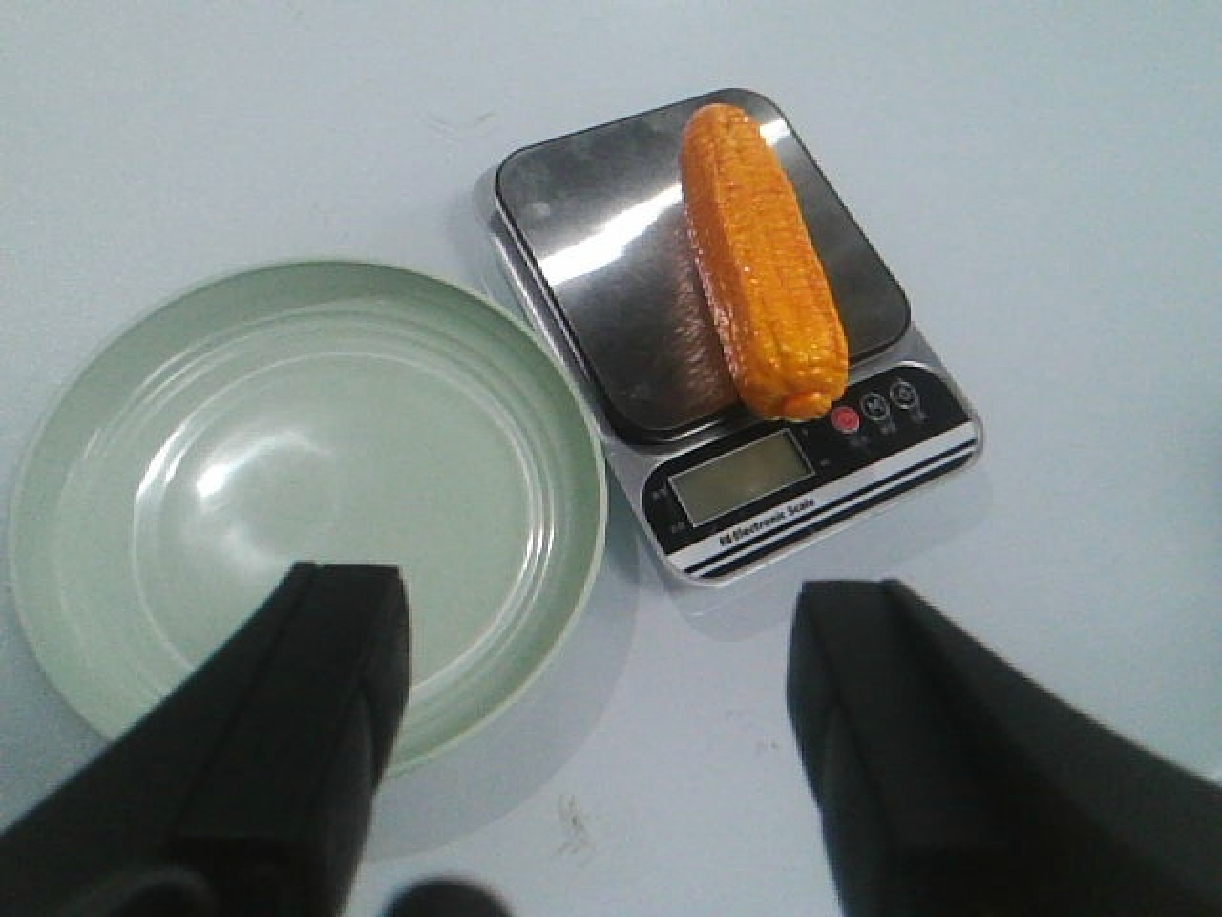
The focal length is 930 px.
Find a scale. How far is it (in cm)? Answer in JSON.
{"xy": [732, 488], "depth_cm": 35.1}
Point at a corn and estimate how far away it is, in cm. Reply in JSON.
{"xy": [757, 258], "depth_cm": 33.3}
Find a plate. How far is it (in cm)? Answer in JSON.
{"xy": [333, 411], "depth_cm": 36.0}
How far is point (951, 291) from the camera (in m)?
0.437
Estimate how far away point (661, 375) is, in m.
0.351
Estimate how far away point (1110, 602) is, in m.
0.378
